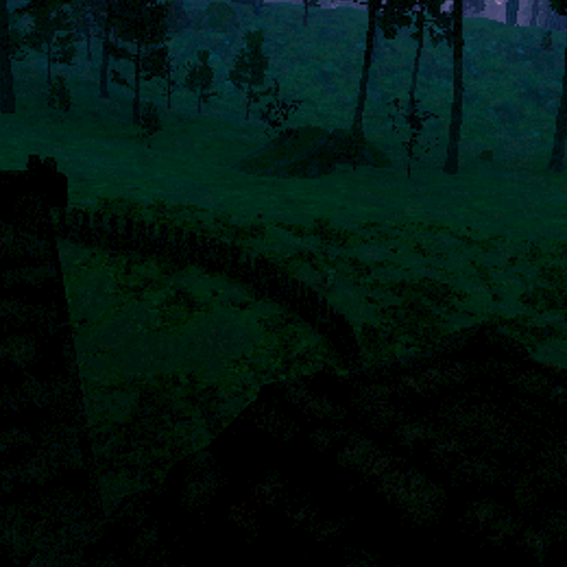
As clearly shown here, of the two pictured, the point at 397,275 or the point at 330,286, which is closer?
the point at 330,286

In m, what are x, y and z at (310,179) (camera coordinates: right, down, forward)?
(2.04, -7.35, 49.50)

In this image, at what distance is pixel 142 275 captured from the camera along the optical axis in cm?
2702

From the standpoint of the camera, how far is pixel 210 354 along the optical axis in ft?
78.4

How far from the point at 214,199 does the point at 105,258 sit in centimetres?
1557

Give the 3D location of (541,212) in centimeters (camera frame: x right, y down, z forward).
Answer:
(1663, -458, 4277)

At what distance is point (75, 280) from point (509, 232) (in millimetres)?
22968

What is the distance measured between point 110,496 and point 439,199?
32.8 m

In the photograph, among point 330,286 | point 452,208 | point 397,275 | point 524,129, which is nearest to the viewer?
point 330,286

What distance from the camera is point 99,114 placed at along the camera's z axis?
64526mm

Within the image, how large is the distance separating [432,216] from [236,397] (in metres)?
22.4

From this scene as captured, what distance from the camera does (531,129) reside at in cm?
7161

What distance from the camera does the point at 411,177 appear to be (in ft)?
171

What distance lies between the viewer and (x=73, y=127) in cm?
5996

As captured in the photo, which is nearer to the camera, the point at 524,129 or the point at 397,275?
the point at 397,275

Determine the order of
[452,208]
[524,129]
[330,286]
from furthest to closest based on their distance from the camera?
[524,129], [452,208], [330,286]

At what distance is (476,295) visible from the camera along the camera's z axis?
28.7m

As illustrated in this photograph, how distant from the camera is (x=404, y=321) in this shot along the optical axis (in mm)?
24697

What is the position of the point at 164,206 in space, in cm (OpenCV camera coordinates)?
(-522, -361, 3352)

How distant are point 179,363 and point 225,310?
259 centimetres

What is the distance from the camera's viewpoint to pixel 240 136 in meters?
64.2

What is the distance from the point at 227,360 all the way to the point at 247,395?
1.83 metres
